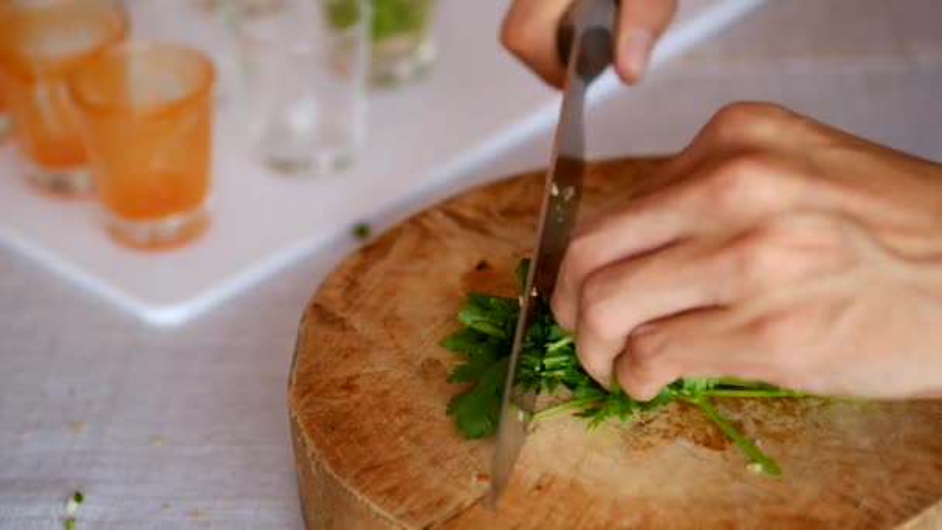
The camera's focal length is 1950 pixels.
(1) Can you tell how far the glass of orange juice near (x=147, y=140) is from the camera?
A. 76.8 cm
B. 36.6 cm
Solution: A
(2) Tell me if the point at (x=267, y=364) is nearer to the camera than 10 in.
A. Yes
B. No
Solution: B
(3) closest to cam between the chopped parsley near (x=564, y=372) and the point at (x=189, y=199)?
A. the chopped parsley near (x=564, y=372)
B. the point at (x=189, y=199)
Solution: A
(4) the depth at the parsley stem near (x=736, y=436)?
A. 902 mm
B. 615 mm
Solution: B
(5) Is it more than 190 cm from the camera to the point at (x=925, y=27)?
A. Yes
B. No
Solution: B
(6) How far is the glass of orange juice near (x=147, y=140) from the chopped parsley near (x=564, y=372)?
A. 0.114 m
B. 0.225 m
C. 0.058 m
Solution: B
